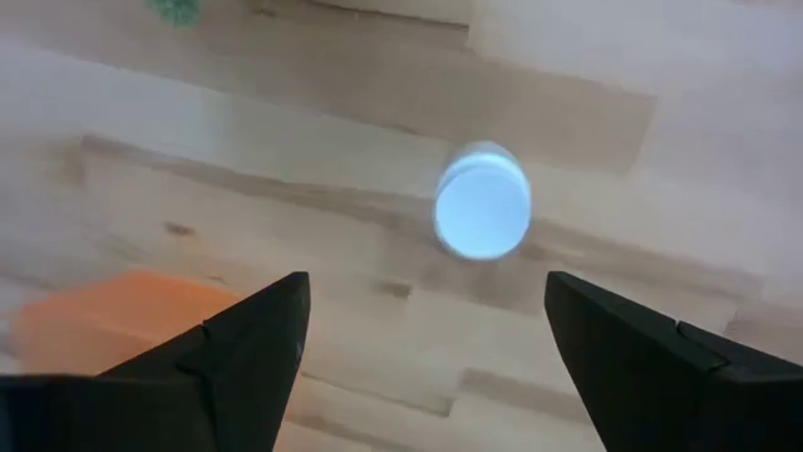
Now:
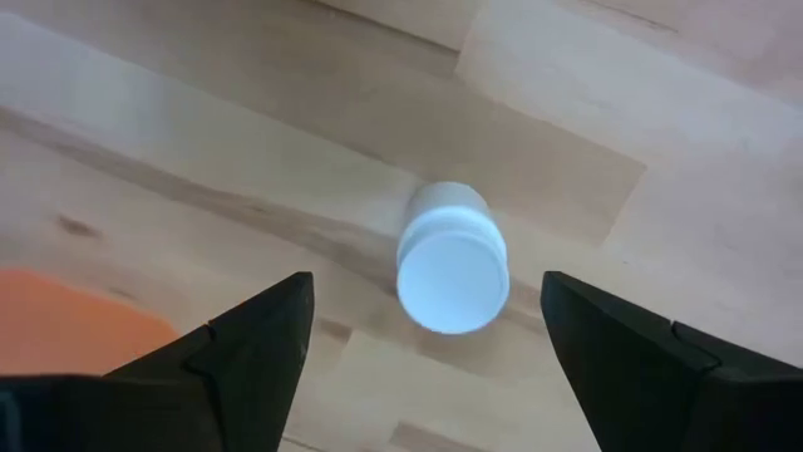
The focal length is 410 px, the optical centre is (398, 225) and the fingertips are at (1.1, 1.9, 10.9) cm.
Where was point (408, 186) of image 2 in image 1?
[442, 152]
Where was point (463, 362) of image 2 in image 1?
[515, 304]
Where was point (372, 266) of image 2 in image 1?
[419, 228]
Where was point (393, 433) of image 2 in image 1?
[460, 380]
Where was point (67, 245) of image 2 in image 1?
[174, 246]
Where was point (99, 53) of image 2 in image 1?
[181, 86]
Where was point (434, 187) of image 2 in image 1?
[463, 149]
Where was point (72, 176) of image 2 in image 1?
[171, 188]
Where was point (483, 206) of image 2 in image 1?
[506, 156]
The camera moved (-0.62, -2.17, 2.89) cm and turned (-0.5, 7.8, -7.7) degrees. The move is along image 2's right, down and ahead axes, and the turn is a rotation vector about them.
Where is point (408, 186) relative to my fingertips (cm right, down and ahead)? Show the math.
Match in image 1: (442, 152)
Lens distortion: small
Corrected for the turn = (442, 152) rotated by (0.5, -7.8, 7.7) degrees = (396, 152)
Parallax in y = 152 − 186 = -34 px
Pixels from centre = 152 − 225 = -73 px
Depth = (focal length × move down − pixels from centre × move ahead) ÷ parallax = (410 × (-2.17) − (-73) × 2.89) ÷ (-34) = (-889.7 − (-210.97)) ÷ (-34) = -678.73 ÷ (-34) = 20.0 cm
Right of the camera = (x − centre x) × depth ÷ focal length = (408 − 398) × 20.0 ÷ 410 = 0.5 cm
Down from the camera = (y − centre y) × depth ÷ focal length = (186 − 225) × 20.0 ÷ 410 = -1.9 cm
From the fingertips = (right, down, depth) − fingertips = (0.5, -1.9, 20.0) − (1.1, 1.9, 10.9) = (-0.6, -3.8, 9.1) cm
Between the fingers? no
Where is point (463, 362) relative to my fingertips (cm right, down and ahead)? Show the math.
Match in image 1: (515, 304)
Lens distortion: small
Corrected for the turn = (515, 304) rotated by (0.5, -7.8, 7.7) degrees = (446, 309)
Parallax in y = 309 − 362 = -53 px
Pixels from centre = 309 − 225 = 84 px
Depth = (focal length × move down − pixels from centre × move ahead) ÷ parallax = (410 × (-2.17) − 84 × 2.89) ÷ (-53) = (-889.7 − 242.76) ÷ (-53) = -1132.46 ÷ (-53) = 21.4 cm
Right of the camera = (x − centre x) × depth ÷ focal length = (463 − 398) × 21.4 ÷ 410 = 3.4 cm
Down from the camera = (y − centre y) × depth ÷ focal length = (362 − 225) × 21.4 ÷ 410 = 7.2 cm
From the fingertips = (right, down, depth) − fingertips = (3.4, 7.2, 21.4) − (1.1, 1.9, 10.9) = (2.3, 5.3, 10.5) cm
Between the fingers? no
